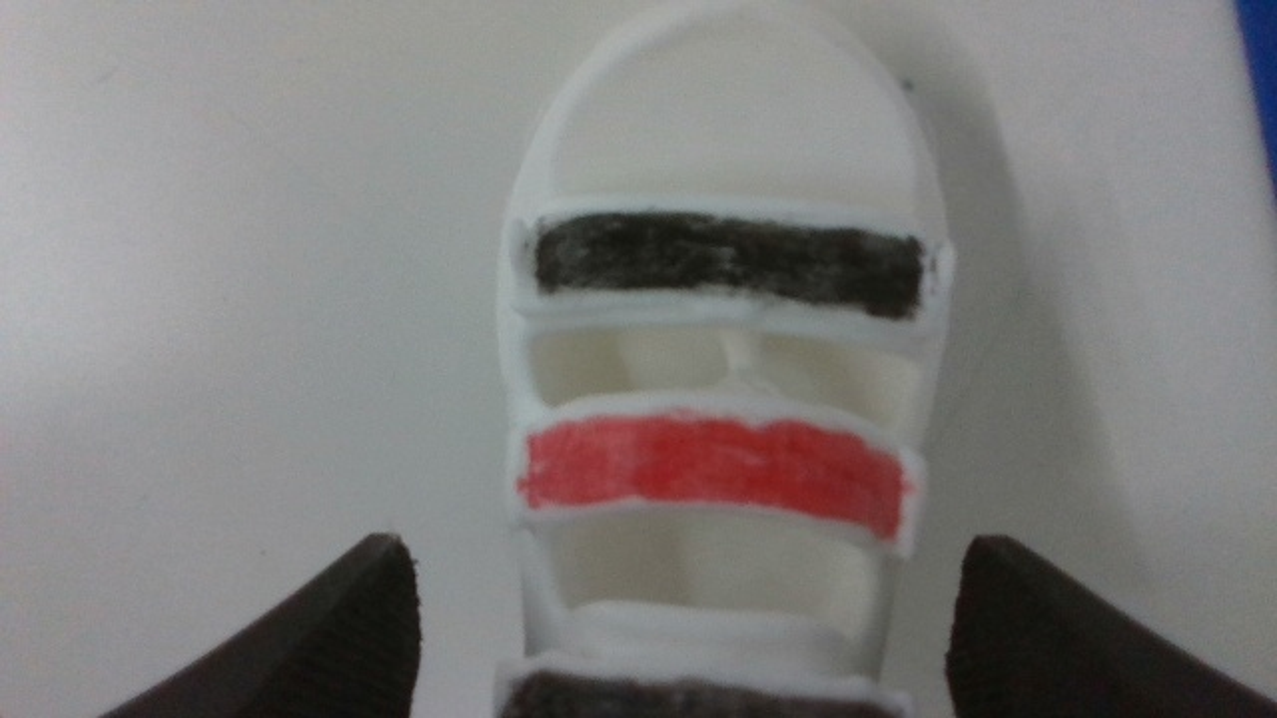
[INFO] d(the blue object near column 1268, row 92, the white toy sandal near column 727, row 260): 8.3 cm
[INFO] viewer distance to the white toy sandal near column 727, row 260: 7.7 cm
